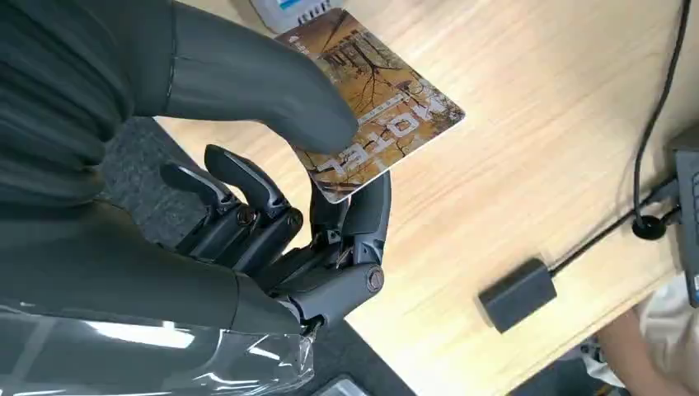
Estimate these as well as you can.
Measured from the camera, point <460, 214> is 311 mm away.
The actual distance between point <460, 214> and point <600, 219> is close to 169 mm.
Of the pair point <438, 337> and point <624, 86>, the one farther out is point <438, 337>.
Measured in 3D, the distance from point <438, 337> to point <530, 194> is 173 mm.
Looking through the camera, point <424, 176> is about 284 mm away.
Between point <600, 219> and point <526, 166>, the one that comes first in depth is point <526, 166>.
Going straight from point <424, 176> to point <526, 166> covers 97 mm.
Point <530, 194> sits 324 mm from the camera.
